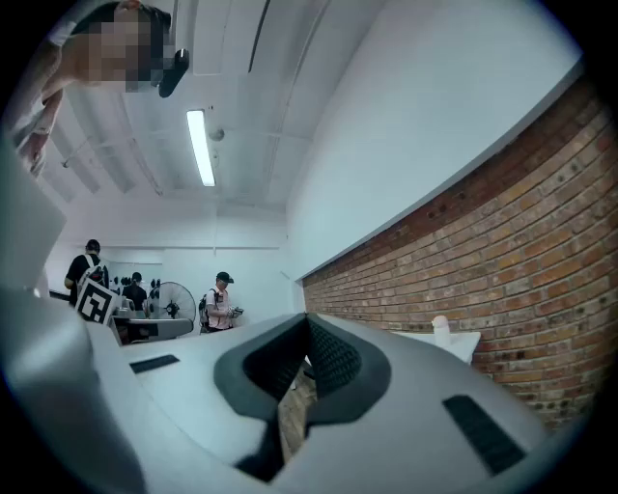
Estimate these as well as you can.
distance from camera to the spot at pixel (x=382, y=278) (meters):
0.97
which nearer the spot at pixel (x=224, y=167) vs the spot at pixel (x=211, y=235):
spot at pixel (x=224, y=167)
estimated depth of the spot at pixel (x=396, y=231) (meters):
0.87
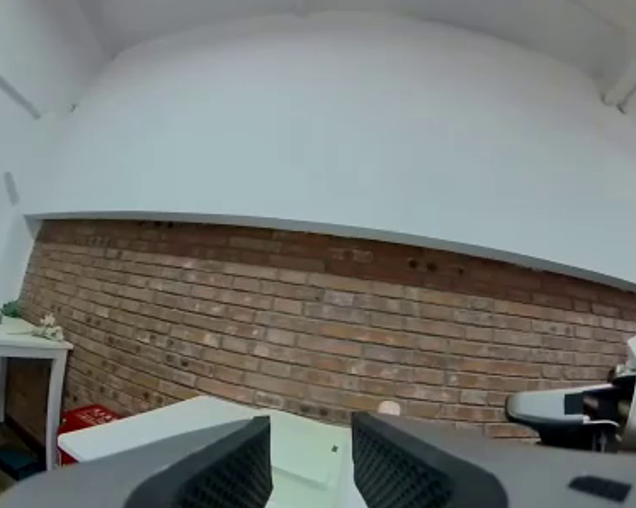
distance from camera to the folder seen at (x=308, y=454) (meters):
0.52
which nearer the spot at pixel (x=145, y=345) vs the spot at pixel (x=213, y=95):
spot at pixel (x=145, y=345)
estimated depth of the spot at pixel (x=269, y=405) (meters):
0.80
